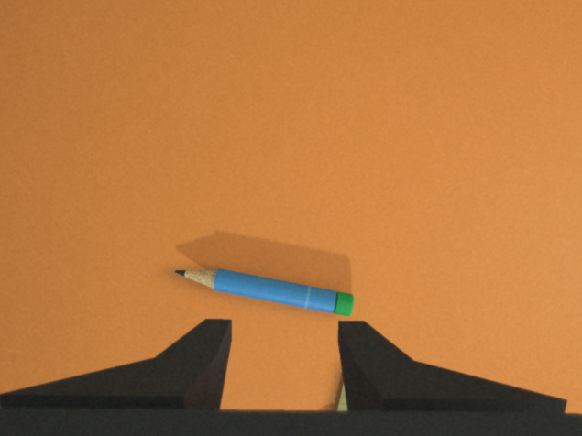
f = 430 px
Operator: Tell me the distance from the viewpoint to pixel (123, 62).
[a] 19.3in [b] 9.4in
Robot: [b] 9.4in
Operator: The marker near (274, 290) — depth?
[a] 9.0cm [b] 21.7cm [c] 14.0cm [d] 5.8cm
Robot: [b] 21.7cm
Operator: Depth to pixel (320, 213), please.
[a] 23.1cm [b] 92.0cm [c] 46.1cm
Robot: [a] 23.1cm
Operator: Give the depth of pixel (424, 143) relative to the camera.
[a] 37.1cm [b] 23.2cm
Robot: [b] 23.2cm
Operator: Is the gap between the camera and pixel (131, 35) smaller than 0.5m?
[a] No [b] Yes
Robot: [b] Yes
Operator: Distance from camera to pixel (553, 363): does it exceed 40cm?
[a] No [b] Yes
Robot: [a] No
